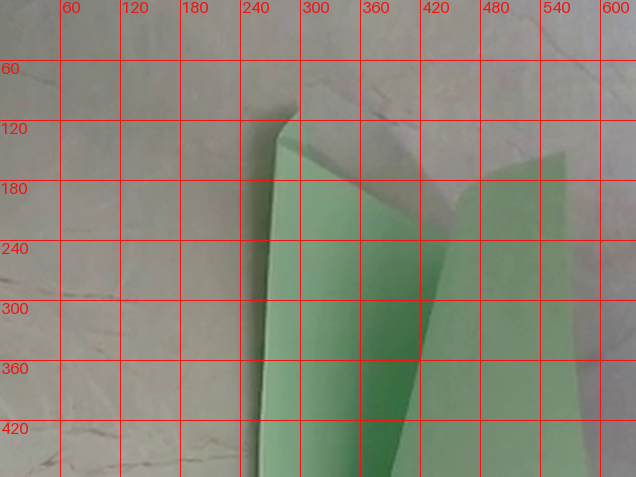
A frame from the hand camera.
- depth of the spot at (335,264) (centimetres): 20.6
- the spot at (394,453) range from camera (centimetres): 22.5
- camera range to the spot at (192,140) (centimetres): 17.4
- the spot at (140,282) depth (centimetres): 16.8
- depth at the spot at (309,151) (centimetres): 19.7
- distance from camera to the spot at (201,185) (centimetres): 17.7
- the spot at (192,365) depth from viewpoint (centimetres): 17.9
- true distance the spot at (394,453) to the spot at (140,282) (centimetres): 9.1
